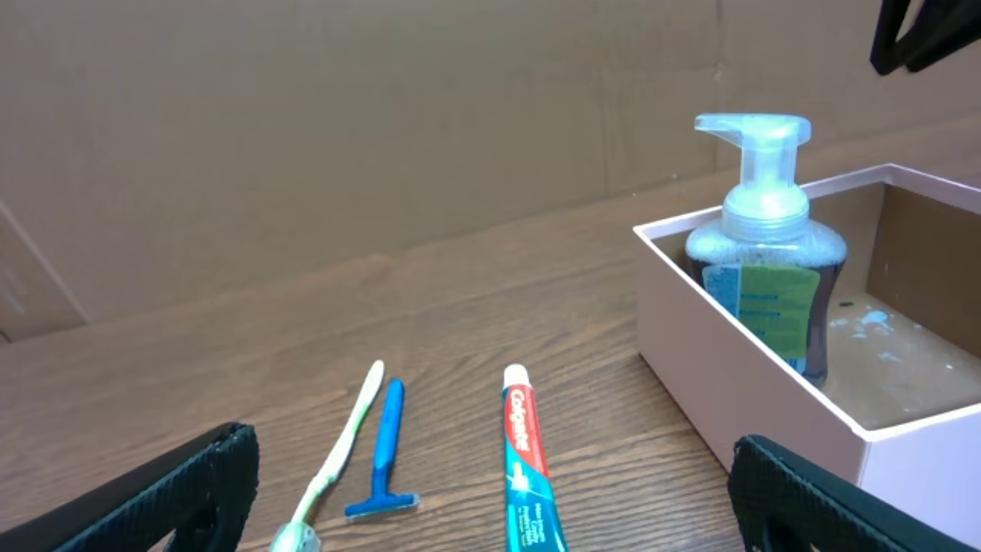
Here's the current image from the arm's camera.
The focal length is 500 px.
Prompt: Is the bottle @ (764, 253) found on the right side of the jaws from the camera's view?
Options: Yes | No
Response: Yes

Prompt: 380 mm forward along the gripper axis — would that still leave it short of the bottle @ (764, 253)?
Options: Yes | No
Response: No

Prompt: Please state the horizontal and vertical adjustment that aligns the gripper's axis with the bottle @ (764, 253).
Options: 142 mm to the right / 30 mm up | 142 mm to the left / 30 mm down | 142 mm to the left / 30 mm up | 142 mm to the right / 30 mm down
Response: 142 mm to the right / 30 mm down

